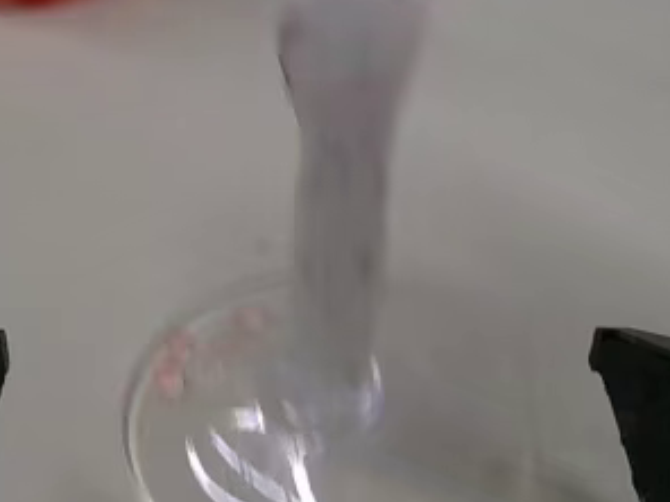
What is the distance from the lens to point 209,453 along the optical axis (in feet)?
0.49

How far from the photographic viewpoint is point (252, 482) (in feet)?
0.48

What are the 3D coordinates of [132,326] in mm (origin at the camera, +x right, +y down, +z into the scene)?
(-39, 15, 169)

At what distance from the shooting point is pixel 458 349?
0.16 metres

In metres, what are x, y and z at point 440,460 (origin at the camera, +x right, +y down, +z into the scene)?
(0.017, 0.035, 0.150)

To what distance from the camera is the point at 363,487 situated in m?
0.15

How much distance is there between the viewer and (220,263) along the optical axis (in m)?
0.18

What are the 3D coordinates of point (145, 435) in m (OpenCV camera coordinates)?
(-0.033, 0.032, 0.151)

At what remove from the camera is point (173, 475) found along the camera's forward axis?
0.478 feet

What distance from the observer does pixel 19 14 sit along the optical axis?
266 millimetres

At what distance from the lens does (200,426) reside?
0.15 m

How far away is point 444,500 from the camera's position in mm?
145
